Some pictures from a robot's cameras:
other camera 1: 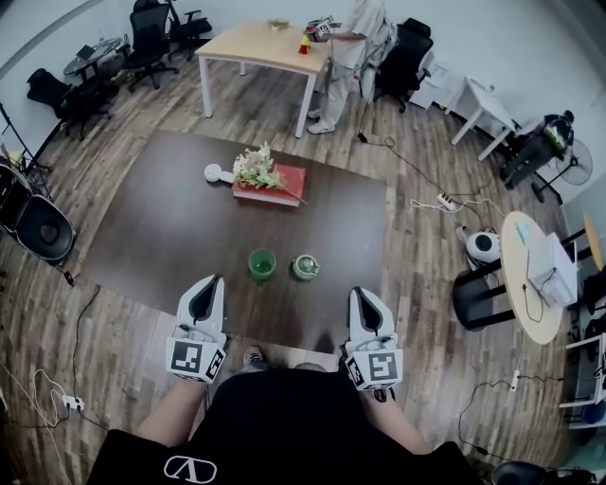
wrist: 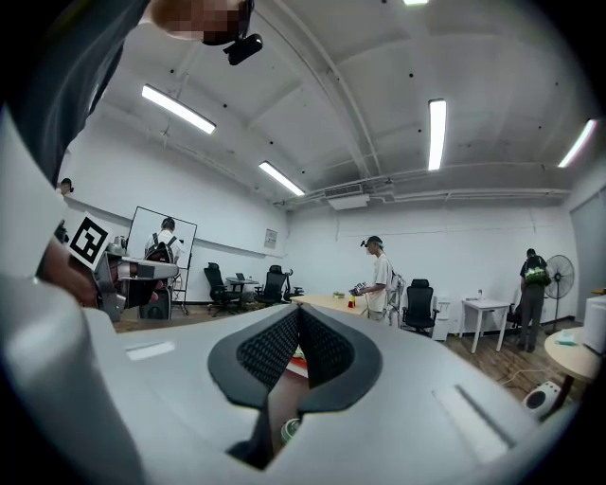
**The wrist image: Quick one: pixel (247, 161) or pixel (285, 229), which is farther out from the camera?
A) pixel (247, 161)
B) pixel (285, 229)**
B

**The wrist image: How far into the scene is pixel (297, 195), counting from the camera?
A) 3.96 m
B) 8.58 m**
A

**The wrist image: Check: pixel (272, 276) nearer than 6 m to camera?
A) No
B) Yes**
B

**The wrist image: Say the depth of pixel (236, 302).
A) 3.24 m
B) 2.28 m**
A

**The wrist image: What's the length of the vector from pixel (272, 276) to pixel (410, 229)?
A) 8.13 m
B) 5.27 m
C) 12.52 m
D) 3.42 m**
D

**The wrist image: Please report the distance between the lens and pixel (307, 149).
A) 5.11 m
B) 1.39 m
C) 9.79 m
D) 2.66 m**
D

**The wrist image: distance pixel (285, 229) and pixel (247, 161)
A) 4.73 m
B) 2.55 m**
B

